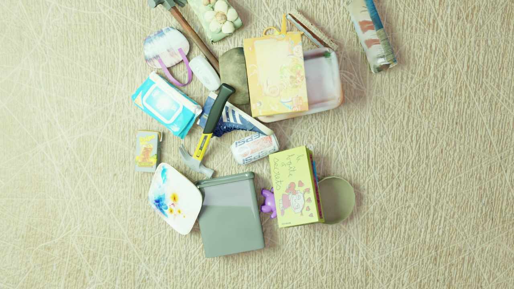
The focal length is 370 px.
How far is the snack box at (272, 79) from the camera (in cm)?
94.5
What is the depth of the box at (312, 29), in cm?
111.1
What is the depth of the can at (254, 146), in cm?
111.3
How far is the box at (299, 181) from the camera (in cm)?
107.2
